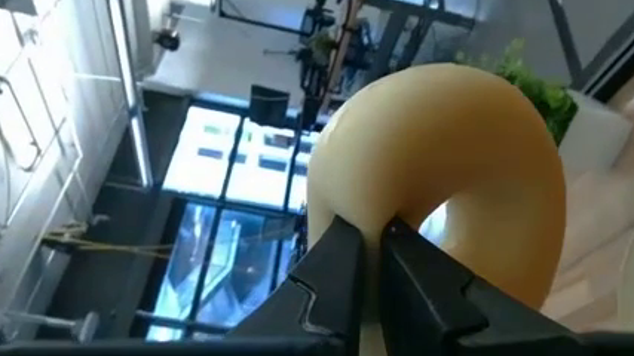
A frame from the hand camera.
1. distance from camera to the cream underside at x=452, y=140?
Around 0.10 m.
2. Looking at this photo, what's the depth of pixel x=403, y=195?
0.10 m.
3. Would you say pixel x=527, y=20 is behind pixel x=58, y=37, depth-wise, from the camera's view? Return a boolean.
False
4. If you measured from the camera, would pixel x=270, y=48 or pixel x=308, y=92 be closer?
That's pixel x=308, y=92.
